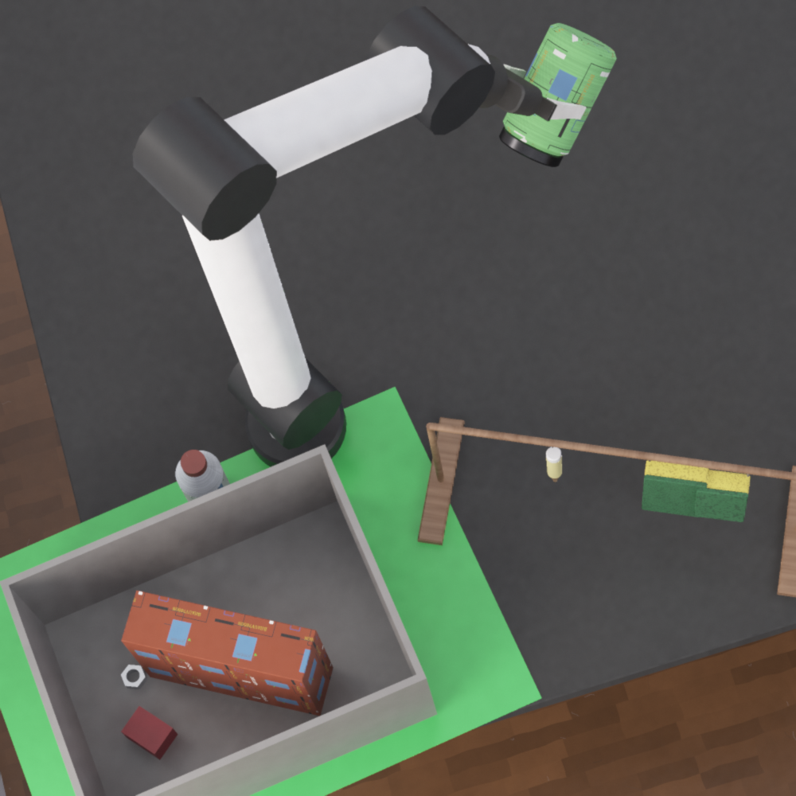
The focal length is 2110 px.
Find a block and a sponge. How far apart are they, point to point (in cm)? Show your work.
Block: at (149, 732), depth ≈ 244.4 cm
Sponge: at (723, 497), depth ≈ 235.4 cm
Offset across the image ≈ 70.9 cm
Depth offset = 244.4 − 235.4 = 9.0 cm
Distance = √(offset across the image² + depth offset²) = √(70.9² + 9.0²) = 71.5 cm
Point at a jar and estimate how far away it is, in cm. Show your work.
Position in the image: (559, 79)
Opposite edges: (526, 156), (587, 34)
Apparent size = √((587 − 526)² + (156 − 34)²) = 136 px
Real size ≈ 15.5 cm
Depth = focal length × real size / apparent size = 2110 × 15.5 / 136 = 240.5 cm
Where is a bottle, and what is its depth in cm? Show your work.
Position in the image: (200, 474)
Opposite edges: (189, 450), (208, 492)
Apparent size = √((208 − 189)² + (492 − 450)²) = 46 px
Real size ≈ 5.7 cm
Depth = focal length × real size / apparent size = 2110 × 5.7 / 46 = 261.5 cm
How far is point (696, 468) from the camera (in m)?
2.36
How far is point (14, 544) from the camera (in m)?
3.50
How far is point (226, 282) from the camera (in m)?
2.13
